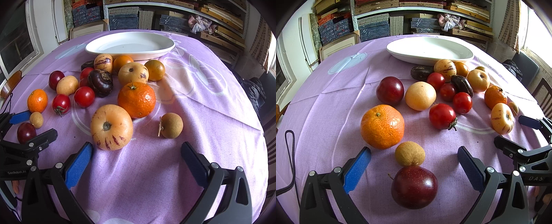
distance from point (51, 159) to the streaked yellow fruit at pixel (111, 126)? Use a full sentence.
Between point (51, 159) and the streaked yellow fruit at pixel (111, 126), the distance is 4 inches.
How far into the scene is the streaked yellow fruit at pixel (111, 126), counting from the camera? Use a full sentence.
The depth of the streaked yellow fruit at pixel (111, 126) is 4 inches.
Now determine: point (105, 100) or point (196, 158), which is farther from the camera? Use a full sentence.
Measured from the camera, the farther of point (105, 100) and point (196, 158) is point (105, 100).
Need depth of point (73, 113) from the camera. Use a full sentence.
The estimated depth of point (73, 113) from the camera is 5 inches.
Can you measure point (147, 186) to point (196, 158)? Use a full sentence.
A straight line from point (147, 186) to point (196, 158) would be 2 inches long.
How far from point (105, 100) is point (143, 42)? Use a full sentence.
In the real scene, point (143, 42) and point (105, 100) are separated by 11 inches, point to point.
